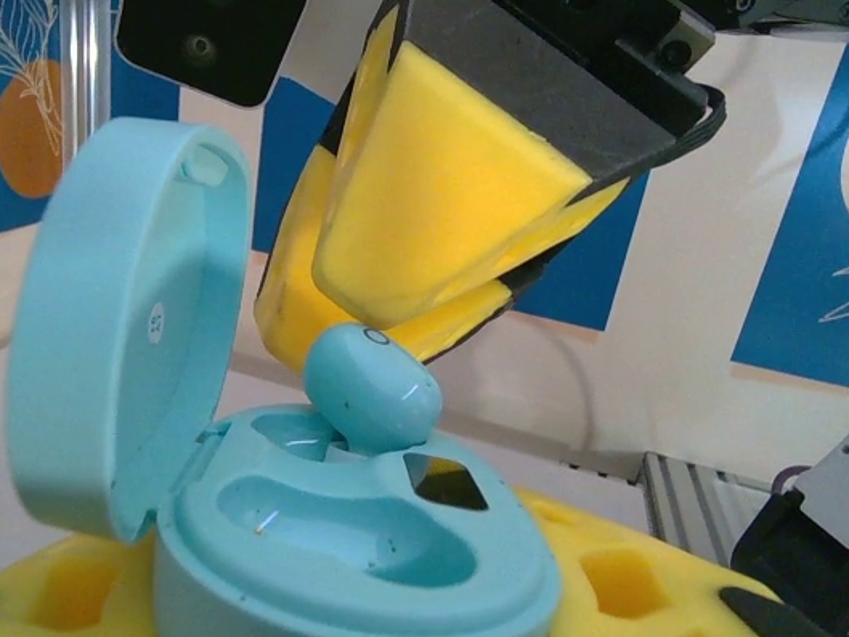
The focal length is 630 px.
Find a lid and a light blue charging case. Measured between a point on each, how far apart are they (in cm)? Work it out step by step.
Lid: at (81, 331), depth ≈ 5.1 cm
Light blue charging case: at (305, 563), depth ≈ 5.1 cm
Offset in the image plane ≈ 2.6 cm
Depth offset = 5.1 - 5.1 = 0.0 cm
Distance = sqrt(offset in the image plane^2 + depth offset^2) = sqrt(2.6^2 + 0.0^2) = 2.6 cm
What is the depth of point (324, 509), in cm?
6.6
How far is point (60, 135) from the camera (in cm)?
77.2
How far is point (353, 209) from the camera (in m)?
0.094
